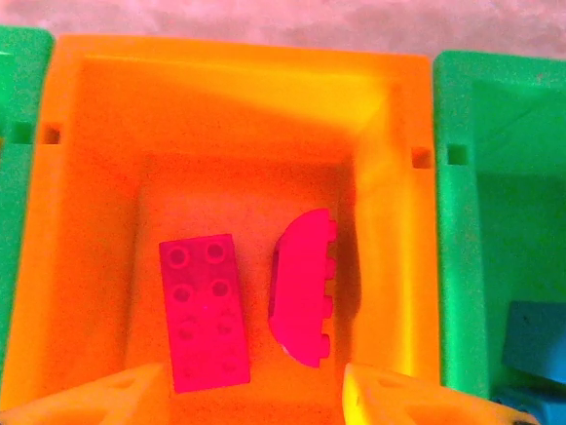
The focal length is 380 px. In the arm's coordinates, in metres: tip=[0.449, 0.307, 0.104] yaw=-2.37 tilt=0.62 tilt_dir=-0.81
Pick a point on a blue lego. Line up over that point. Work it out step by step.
Blue lego: at (534, 350)
Spot straight below the gripper: (254, 344)
Gap right in the image ≈ 0.123 m
Gap up in the image ≈ -0.003 m
Image right, in the arm's axes = (cos(yaw), sin(yaw)) = (cos(-2.37), sin(-2.37)) = (-0.717, -0.697)
Image up, in the arm's axes = (-sin(yaw), cos(yaw)) = (0.697, -0.717)
Move = gap right * image right + gap up * image up = 0.123 * (-0.717, -0.697) + (-0.003) * (0.697, -0.717) = (-0.090, -0.084) m
New position = tip + move = (0.449, 0.307) + (-0.090, -0.084) = (0.359, 0.223) m
Length of the move = sqrt((-0.090)^2 + (-0.084)^2) = 0.123 m
Already lined up (within 0.02 m)? 0.123 >= 0.02, so no
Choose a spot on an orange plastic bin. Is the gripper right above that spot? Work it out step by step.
Orange plastic bin: at (172, 138)
Spot straight below the gripper: (254, 344)
Gap right in the image ≈ -0.035 m
Gap up in the image ≈ 0.091 m
Image right, in the arm's axes = (cos(yaw), sin(yaw)) = (cos(-2.37), sin(-2.37)) = (-0.717, -0.697)
Image up, in the arm's axes = (-sin(yaw), cos(yaw)) = (0.697, -0.717)
Move = gap right * image right + gap up * image up = -0.035 * (-0.717, -0.697) + 0.091 * (0.697, -0.717) = (0.089, -0.041) m
New position = tip + move = (0.449, 0.307) + (0.089, -0.041) = (0.538, 0.266) m
Length of the move = sqrt(0.089^2 + (-0.041)^2) = 0.098 m
Lined up (within 0.02 m)? 0.098 >= 0.02, so no
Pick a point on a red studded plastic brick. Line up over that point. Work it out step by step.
Red studded plastic brick: at (199, 267)
Spot straight below the gripper: (254, 344)
Gap right in the image ≈ -0.023 m
Gap up in the image ≈ 0.035 m
Image right, in the arm's axes = (cos(yaw), sin(yaw)) = (cos(-2.37), sin(-2.37)) = (-0.717, -0.697)
Image up, in the arm's axes = (-sin(yaw), cos(yaw)) = (0.697, -0.717)
Move = gap right * image right + gap up * image up = -0.023 * (-0.717, -0.697) + 0.035 * (0.697, -0.717) = (0.041, -0.009) m
New position = tip + move = (0.449, 0.307) + (0.041, -0.009) = (0.490, 0.298) m
Length of the move = sqrt(0.041^2 + (-0.009)^2) = 0.042 m
Already lined up (within 0.02 m)? 0.042 >= 0.02, so no
